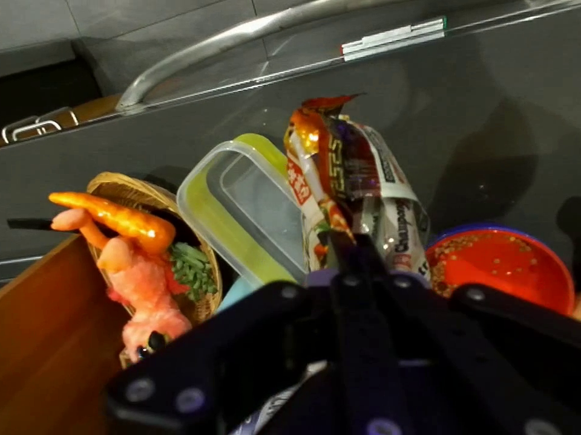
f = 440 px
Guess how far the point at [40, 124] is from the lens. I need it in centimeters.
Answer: 75.0
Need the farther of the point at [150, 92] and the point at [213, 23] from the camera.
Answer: point at [213, 23]
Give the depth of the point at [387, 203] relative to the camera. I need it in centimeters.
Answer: 17.2
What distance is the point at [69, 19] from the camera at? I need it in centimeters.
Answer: 137.3
